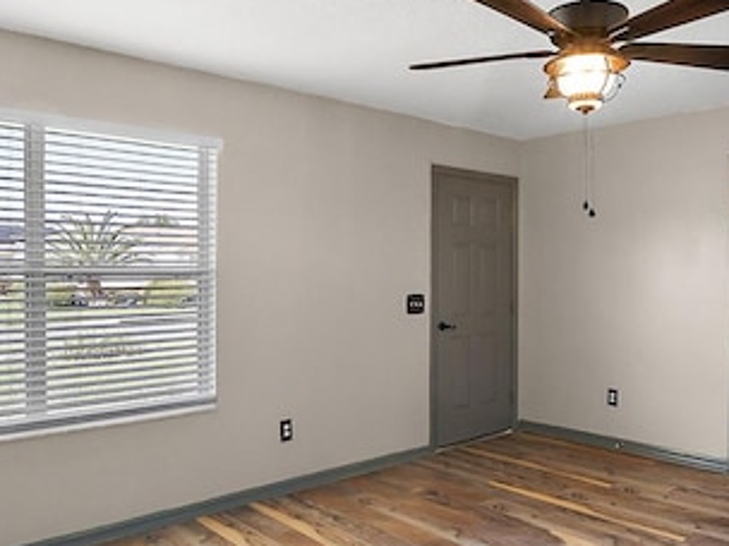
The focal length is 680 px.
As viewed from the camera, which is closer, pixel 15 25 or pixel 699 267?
pixel 15 25

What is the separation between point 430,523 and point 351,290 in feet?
5.16

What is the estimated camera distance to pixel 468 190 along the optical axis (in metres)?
5.33

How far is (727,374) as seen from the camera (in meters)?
4.53

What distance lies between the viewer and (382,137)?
15.5ft

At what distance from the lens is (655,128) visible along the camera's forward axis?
4902mm

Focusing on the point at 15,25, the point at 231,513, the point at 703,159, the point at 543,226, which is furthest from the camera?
the point at 543,226

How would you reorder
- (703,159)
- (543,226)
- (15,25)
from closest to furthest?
(15,25)
(703,159)
(543,226)

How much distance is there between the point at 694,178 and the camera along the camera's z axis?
185 inches

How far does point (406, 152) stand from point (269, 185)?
120cm

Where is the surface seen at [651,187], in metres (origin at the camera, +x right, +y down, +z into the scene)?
(2.08, -0.62, 4.92)

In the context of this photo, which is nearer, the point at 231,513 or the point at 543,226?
the point at 231,513

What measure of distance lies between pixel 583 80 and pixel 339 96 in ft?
7.51

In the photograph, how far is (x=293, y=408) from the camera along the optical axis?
167 inches

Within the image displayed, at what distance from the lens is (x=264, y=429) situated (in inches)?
161

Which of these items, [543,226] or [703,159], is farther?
[543,226]

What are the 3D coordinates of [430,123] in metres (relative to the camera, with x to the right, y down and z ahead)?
(0.49, -1.10, 5.03)

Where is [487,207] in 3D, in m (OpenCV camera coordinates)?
(1.00, -0.53, 5.48)

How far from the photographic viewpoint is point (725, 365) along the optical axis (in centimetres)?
454

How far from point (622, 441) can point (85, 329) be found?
3.83 m

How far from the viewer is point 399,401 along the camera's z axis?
4824mm

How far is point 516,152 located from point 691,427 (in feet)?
8.30

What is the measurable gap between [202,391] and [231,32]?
195 centimetres
